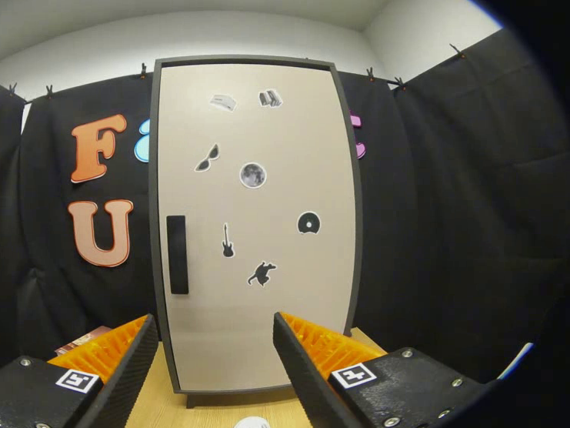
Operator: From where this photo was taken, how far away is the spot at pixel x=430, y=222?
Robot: Close to 106.8 centimetres.
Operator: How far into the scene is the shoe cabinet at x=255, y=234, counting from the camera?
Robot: About 41.1 centimetres from the camera.
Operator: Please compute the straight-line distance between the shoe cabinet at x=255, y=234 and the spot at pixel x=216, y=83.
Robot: About 32.2 centimetres, straight-line.
